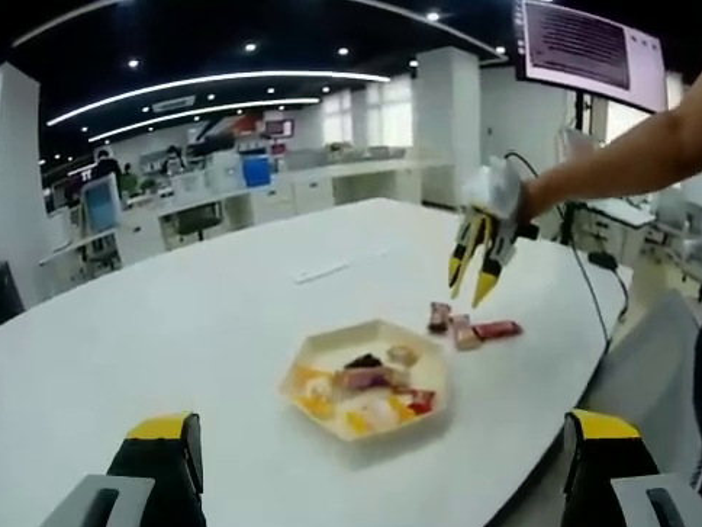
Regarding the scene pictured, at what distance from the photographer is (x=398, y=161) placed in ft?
12.263

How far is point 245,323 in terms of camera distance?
55.2 cm

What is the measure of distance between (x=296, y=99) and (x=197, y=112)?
2.263m

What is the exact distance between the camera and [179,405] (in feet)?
1.159

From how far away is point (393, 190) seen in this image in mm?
3408

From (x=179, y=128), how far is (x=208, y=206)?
4282 mm

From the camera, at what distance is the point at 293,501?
232mm

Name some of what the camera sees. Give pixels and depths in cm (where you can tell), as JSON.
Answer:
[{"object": "loose snacks", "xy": [469, 330], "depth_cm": 45.1}, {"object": "tray", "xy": [312, 353], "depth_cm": 43.1}, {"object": "monitor", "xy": [591, 51]}]

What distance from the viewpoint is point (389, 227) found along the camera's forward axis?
1.067 metres

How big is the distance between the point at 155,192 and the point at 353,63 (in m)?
4.241

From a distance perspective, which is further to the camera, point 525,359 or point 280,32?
point 280,32

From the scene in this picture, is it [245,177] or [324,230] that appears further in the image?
[245,177]

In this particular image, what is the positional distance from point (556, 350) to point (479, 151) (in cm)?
480.8

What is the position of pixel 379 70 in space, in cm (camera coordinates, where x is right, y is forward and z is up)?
(47.6, 522.6, 385.9)

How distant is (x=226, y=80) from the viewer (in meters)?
4.946

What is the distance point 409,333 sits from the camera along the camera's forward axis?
1.425 ft

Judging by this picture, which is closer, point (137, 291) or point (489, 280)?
point (489, 280)

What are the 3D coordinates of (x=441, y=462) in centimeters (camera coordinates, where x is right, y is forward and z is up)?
(9.2, 26.3, -20.8)
